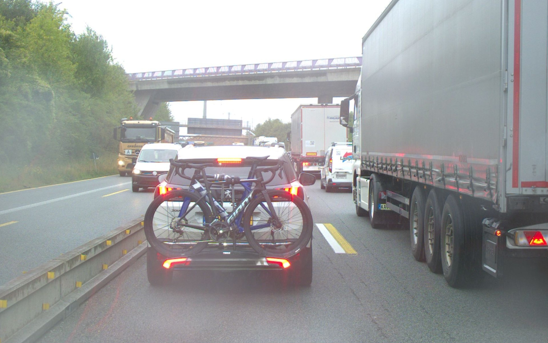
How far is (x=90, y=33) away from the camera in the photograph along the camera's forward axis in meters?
79.4

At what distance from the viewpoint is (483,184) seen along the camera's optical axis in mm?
9746

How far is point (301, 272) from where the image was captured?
31.8 feet

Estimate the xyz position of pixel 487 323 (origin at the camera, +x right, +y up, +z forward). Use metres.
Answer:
(1.76, -1.24, 8.09)

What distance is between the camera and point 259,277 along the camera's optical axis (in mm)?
9445

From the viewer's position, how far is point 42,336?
662 centimetres

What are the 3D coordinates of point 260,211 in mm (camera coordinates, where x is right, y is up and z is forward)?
(-131, -390, 9541)

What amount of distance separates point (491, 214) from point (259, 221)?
9.17 feet

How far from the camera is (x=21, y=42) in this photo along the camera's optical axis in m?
53.6

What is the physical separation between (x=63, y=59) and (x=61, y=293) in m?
59.6

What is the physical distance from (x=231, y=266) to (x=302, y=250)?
2.38ft

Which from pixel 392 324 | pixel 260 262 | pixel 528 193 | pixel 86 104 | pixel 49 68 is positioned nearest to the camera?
pixel 528 193

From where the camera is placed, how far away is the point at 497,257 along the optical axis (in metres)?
8.05

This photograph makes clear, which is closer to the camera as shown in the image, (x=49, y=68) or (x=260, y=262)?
(x=260, y=262)

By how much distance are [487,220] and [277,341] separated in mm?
2061

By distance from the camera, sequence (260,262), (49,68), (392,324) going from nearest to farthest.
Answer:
(392,324), (260,262), (49,68)

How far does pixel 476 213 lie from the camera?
8005mm

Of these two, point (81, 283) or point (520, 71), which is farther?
point (81, 283)

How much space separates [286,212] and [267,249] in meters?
0.68

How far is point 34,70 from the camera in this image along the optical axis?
53.0m

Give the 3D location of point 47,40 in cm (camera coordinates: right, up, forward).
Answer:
(-1536, 881, 6655)

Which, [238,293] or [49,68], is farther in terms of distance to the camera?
[49,68]

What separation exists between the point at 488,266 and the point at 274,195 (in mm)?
2491
